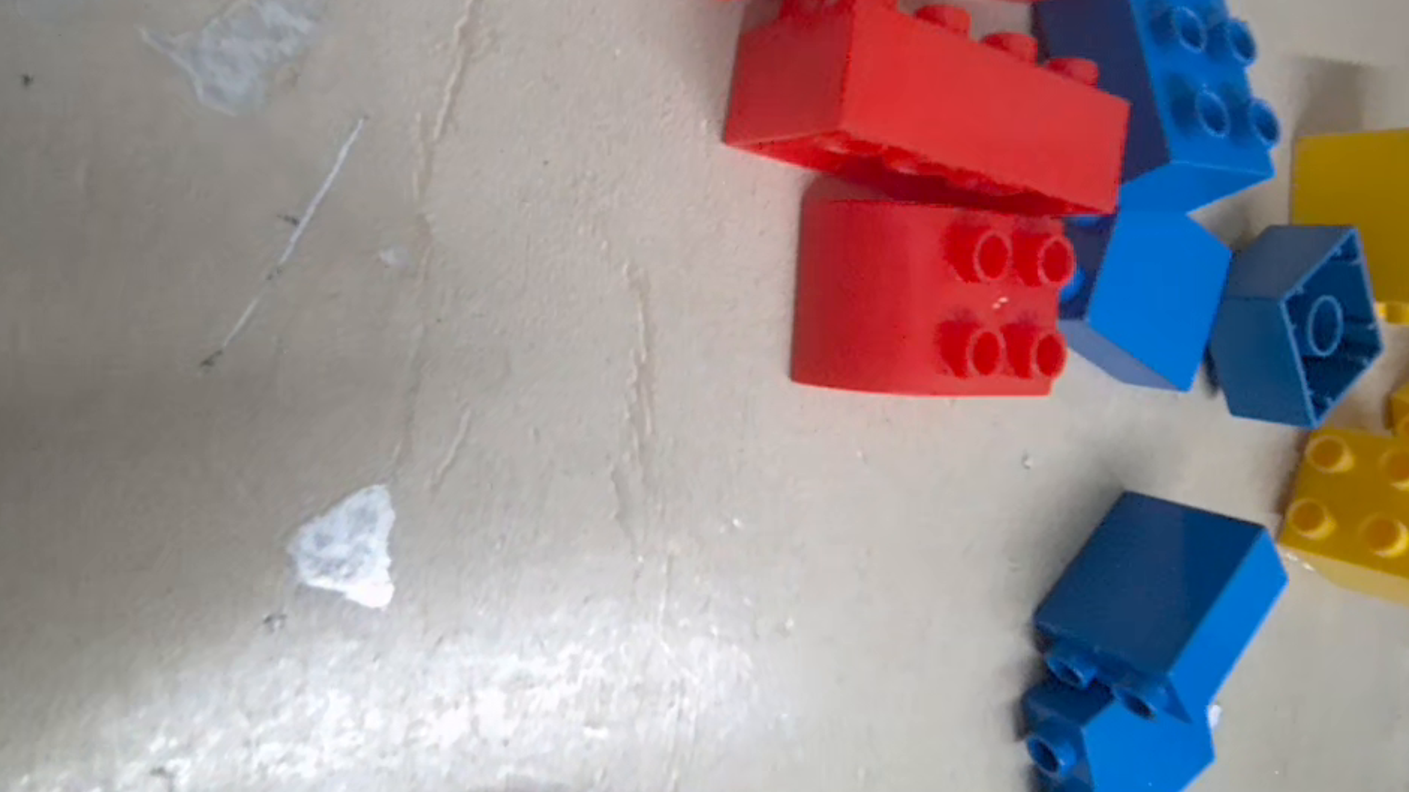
### Suppose a robot must pull the red studded plastic brick at pixel (929, 286), not push it, so it ends up further off-centre in the image. Which side of the red studded plastic brick at pixel (929, 286) should the gripper hold, left or right? Answer in JSON.
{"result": "right"}

### In which direction, right or left, would the red studded plastic brick at pixel (929, 286) travel across the frame if it were taken away from the middle? Answer in JSON.
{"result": "right"}

